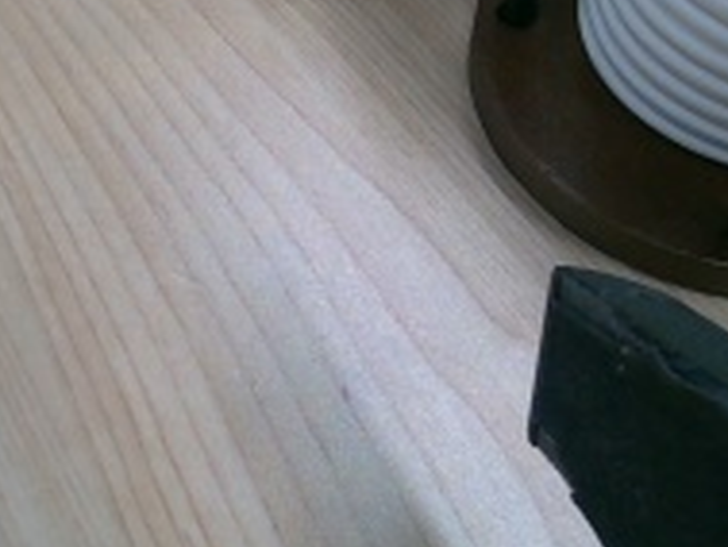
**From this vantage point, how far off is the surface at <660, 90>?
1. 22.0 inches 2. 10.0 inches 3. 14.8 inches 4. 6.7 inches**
4.

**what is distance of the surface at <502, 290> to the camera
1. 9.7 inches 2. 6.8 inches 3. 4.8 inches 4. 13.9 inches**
2.

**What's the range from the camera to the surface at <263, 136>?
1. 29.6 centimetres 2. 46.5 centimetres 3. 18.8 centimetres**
3.

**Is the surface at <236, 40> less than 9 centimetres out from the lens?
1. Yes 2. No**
2.

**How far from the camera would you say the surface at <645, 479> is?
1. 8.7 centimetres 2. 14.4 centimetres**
1.

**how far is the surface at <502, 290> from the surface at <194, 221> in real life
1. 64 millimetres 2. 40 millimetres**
1.

